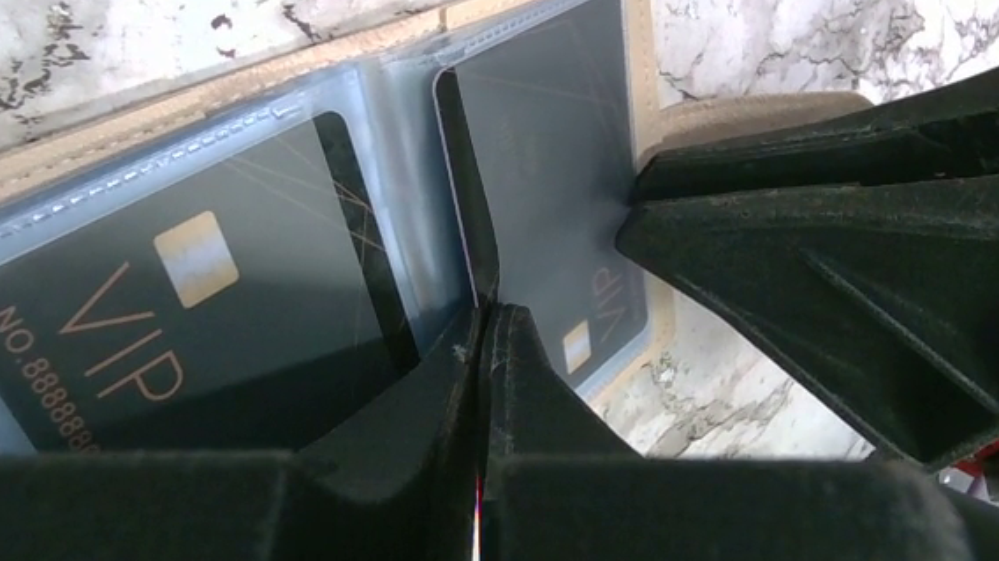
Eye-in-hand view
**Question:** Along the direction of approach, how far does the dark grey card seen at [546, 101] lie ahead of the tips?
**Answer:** 3.5 centimeters

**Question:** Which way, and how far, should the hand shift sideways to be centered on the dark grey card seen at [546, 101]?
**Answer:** 1.2 centimeters right

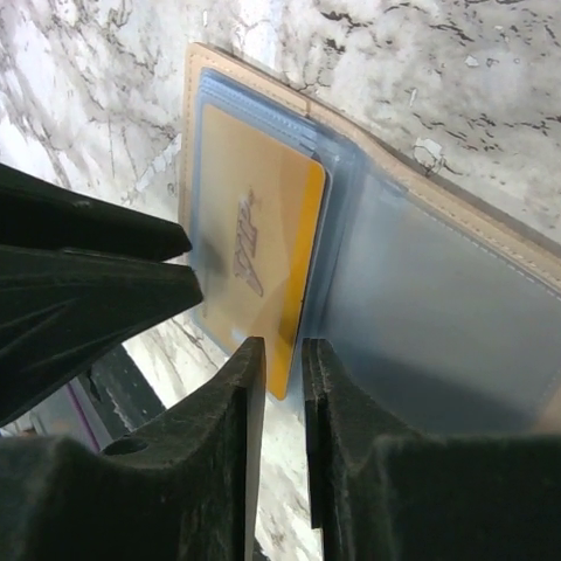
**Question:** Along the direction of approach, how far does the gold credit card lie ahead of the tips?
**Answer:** 4.2 centimeters

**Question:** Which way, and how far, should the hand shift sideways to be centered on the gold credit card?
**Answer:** 0.7 centimeters left

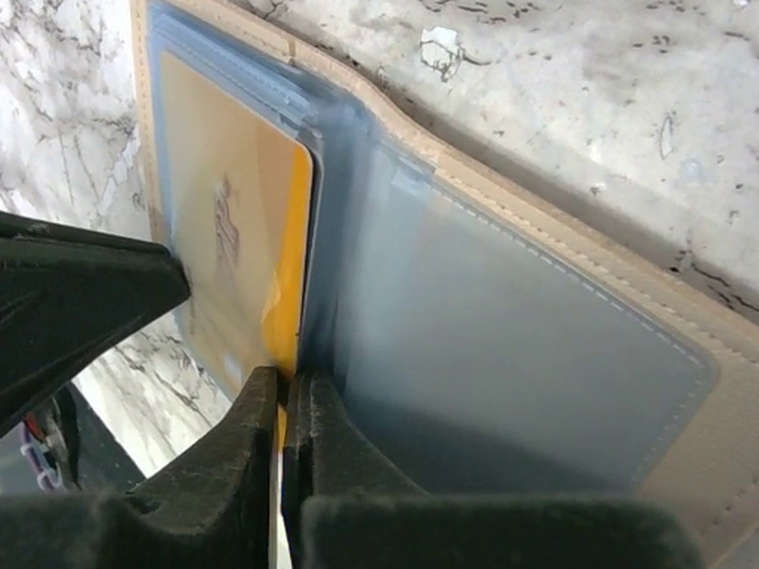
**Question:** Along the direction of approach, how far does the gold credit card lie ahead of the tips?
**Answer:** 3.1 centimeters

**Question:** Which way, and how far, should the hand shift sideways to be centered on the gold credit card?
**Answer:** 1.1 centimeters left

